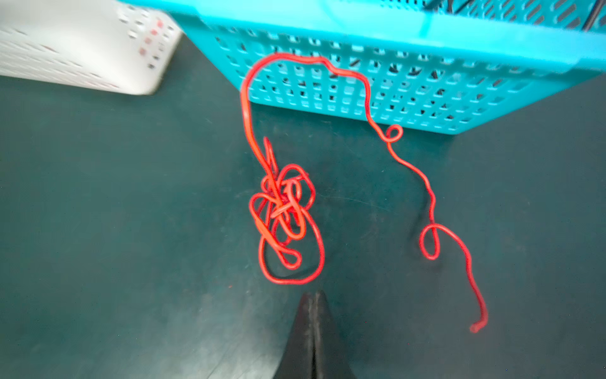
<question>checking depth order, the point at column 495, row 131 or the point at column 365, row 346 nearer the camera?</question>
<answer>the point at column 365, row 346</answer>
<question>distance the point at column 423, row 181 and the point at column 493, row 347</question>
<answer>~10.8 cm</answer>
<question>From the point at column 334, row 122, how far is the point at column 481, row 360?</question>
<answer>~18.5 cm</answer>
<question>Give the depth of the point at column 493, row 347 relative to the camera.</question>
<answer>~13.4 cm</answer>
